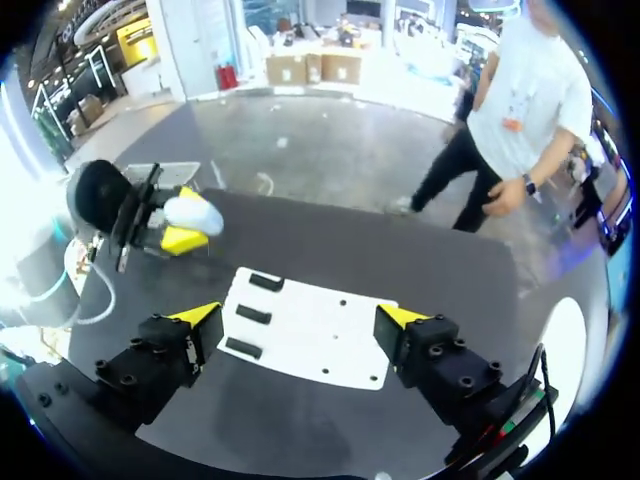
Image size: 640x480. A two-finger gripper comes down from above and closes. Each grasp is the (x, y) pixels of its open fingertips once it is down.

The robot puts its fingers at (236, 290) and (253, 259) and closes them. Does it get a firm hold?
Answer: No

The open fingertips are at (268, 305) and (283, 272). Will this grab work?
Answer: No

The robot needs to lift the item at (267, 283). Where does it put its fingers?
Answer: [[253, 296], [264, 266]]

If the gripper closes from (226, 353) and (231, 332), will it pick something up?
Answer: Yes

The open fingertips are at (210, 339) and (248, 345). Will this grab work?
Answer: No

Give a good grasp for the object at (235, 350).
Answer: [[223, 338], [267, 356]]

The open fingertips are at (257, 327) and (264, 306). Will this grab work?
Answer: Yes

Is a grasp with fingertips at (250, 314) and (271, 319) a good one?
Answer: No

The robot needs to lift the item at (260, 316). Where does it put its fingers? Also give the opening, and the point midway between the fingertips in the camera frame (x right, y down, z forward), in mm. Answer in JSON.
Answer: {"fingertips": [[252, 327], [258, 304]], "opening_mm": 42, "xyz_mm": [-87, 137, 327]}

